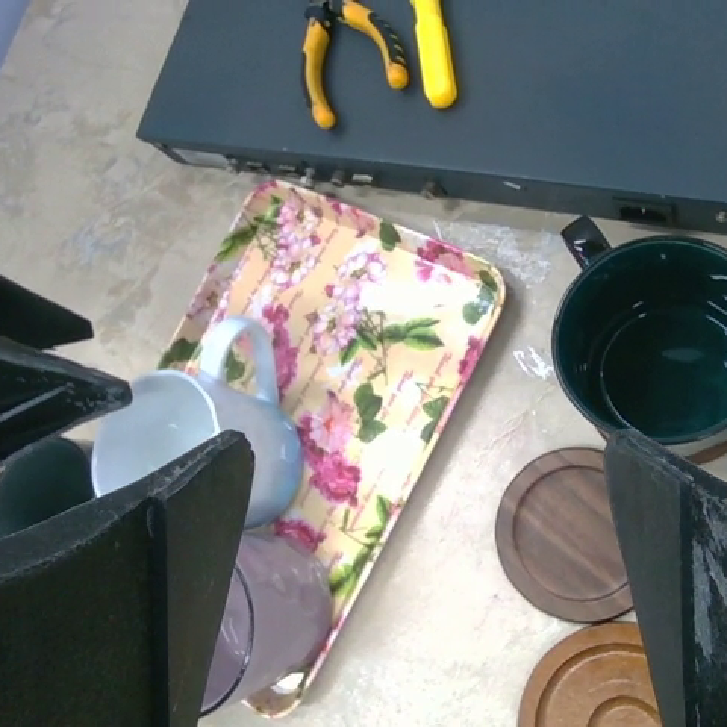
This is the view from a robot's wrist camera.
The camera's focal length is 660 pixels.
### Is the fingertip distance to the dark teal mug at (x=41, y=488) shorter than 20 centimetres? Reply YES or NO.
NO.

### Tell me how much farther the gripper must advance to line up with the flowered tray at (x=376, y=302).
21.8 centimetres from the fingertips.

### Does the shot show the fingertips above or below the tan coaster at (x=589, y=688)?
The fingertips appear above the tan coaster at (x=589, y=688) in the shot.

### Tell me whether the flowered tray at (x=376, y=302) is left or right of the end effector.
Left.

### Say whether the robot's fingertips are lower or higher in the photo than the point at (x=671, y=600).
The robot's fingertips are higher in the photo.

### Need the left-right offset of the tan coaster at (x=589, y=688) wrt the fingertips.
Around 7.8 centimetres to the right.

